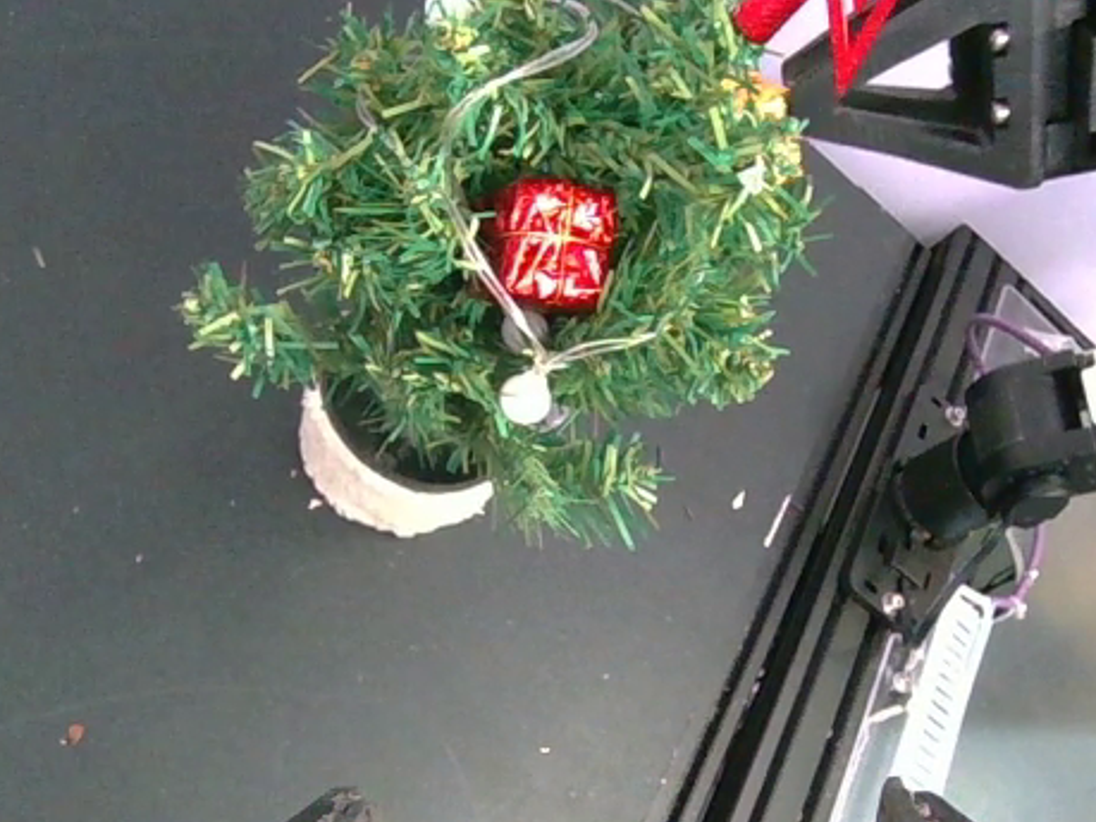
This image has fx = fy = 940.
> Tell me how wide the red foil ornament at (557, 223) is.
3.4 cm
